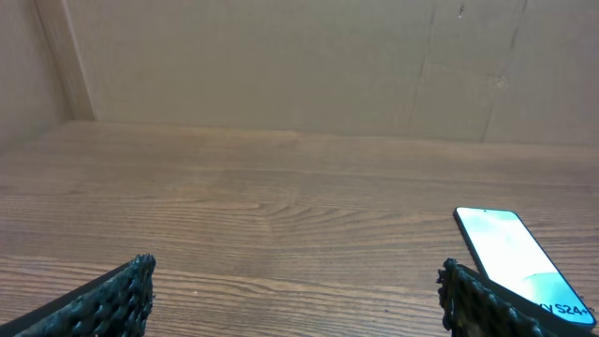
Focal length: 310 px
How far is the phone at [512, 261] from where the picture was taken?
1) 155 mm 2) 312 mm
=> 2)
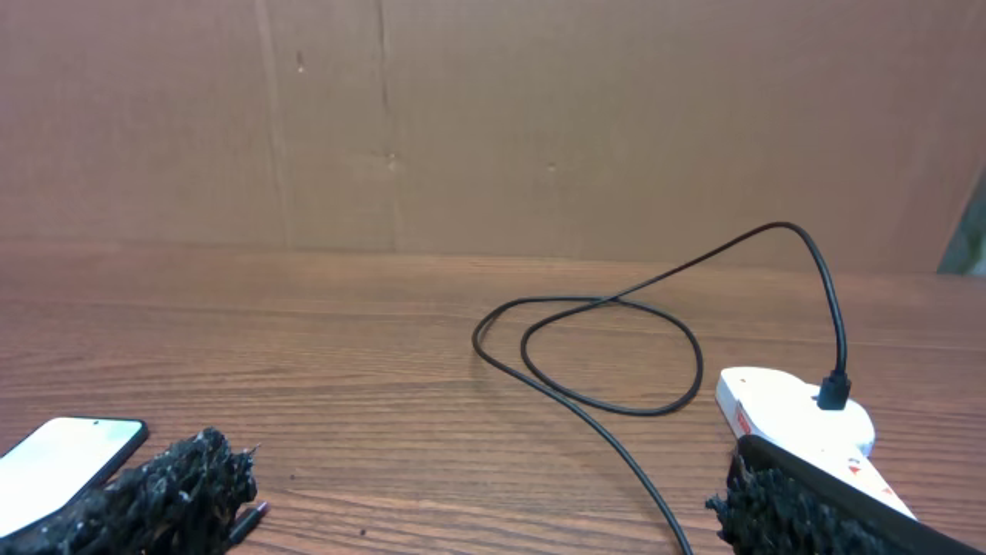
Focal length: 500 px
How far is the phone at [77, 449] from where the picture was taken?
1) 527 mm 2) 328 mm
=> 2)
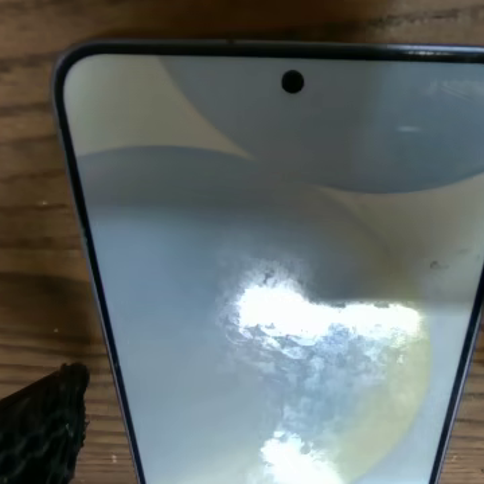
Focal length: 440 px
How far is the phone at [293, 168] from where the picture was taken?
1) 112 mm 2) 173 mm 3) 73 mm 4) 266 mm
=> 3)
